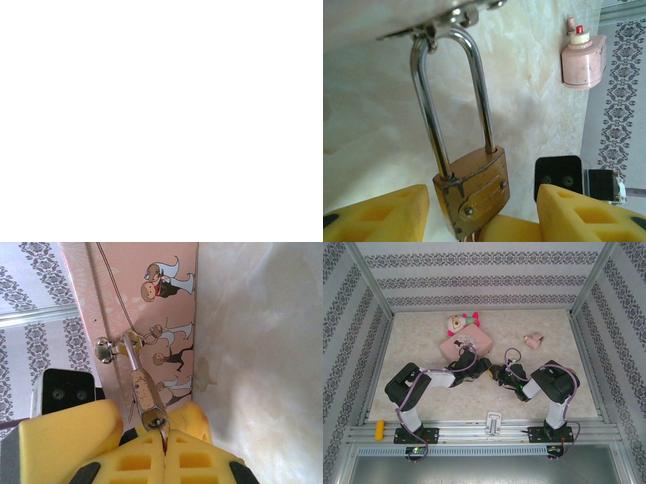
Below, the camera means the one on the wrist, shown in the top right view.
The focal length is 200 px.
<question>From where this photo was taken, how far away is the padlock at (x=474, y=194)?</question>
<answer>~76 mm.</answer>
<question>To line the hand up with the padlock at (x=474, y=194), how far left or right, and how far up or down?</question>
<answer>Left by 3 mm, up by 14 mm.</answer>
